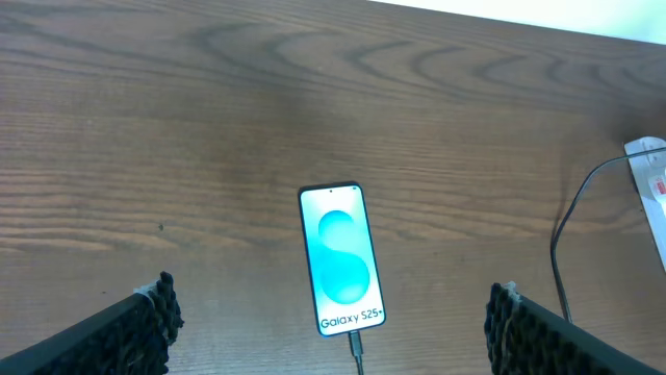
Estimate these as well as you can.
Estimate the camera's range to the spot at [578, 145]. Use centimeters. Round it. -> 51
How far into the scene is the spot at [201, 304], counting from the camera? Use centimeters. Round it. -> 33
Is the spot at [451, 157] located more distant from the camera compared to the spot at [607, 354]? Write 1 for yes and 0 for no. -> 1
Which of the spot at [466, 199] and the spot at [332, 353] is the camera farther from? -> spot at [466, 199]
Length of the straight line joining the spot at [573, 117] and the spot at [332, 353]? Use centimeters. Round it. -> 50
Distance between the spot at [466, 199] and the spot at [578, 145] please
Use centimeters. Round it. -> 23
Estimate the camera's range to the spot at [573, 117]. Use centimeters. Round it. -> 52
